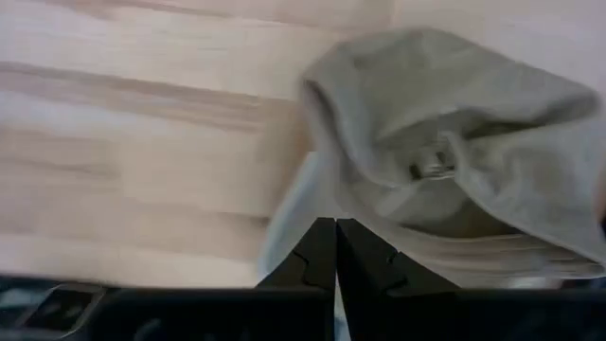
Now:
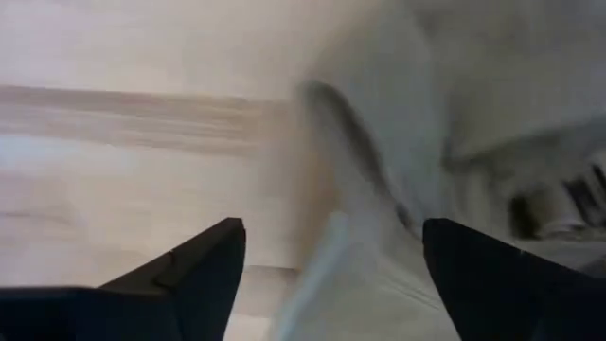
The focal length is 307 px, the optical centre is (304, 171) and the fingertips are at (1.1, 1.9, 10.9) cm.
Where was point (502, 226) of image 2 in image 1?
[401, 180]
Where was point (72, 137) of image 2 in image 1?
[132, 112]
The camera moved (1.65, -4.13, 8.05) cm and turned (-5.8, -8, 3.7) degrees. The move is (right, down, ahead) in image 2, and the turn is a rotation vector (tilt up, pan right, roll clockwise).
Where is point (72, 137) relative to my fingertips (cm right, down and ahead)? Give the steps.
In image 1: (132, 112)
Lens distortion: small
Corrected for the turn = (132, 112) rotated by (5.8, 8, -3.7) degrees = (177, 94)
Shift in x = 177 - 72 = 105 px
Pixels from centre = 177 - 304 = -127 px
Depth = (focal length * move right - pixels from centre * move ahead) / shift = (307 * 1.65 - (-127) * 8.05) / 105 = (506.55 - (-1022.35)) / 105 = 1528.9 / 105 = 14.6 cm
Right of the camera ≈ -11.2 cm
Down from the camera ≈ -1.6 cm
Offset = (right, down, depth) - fingertips = (-11.2, -1.6, 14.6) - (1.1, 1.9, 10.9) = (-12.3, -3.5, 3.7) cm
Would closing now pinch that exact spot? no
